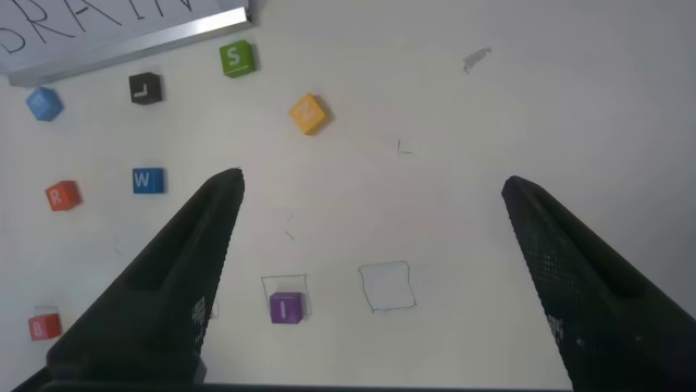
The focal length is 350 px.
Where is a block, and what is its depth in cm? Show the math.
Position in the image: (45, 103)
Endpoints: (33, 111), (57, 95)
Size in pixels = √((57 - 33)² + (111 - 95)²) = 29 px
Actual size ≈ 3.4 cm
Distance from the camera = focal length · actual size / size in pixels = 350 · 3.4 / 29 = 41.0 cm
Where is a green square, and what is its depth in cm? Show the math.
Position in the image: (235, 52)
Endpoints: (234, 43), (240, 76)
Size in pixels = √((240 - 234)² + (76 - 43)²) = 34 px
Actual size ≈ 3.3 cm
Distance from the camera = focal length · actual size / size in pixels = 350 · 3.3 / 34 = 34.0 cm
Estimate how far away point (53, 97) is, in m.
0.43
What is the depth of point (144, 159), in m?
0.41
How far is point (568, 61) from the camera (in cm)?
30.8
